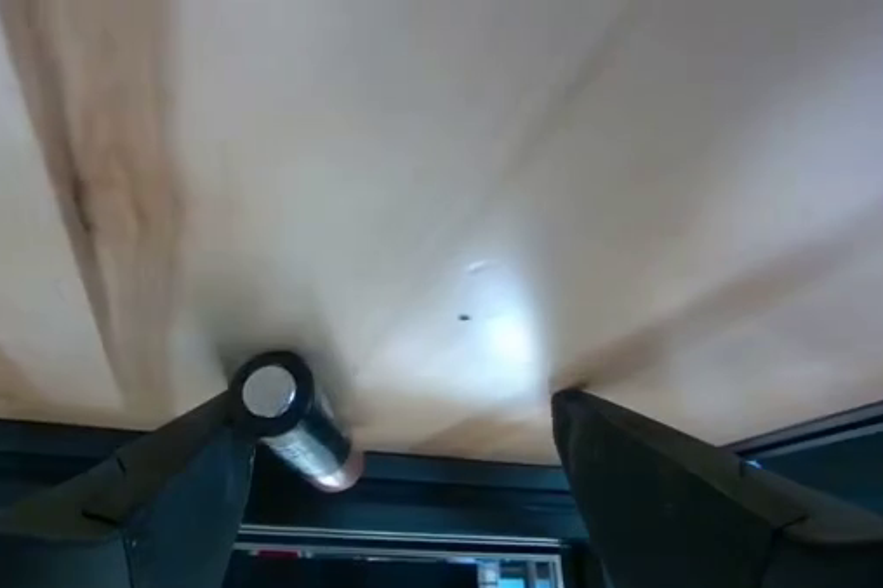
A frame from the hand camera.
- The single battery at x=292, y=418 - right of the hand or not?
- No
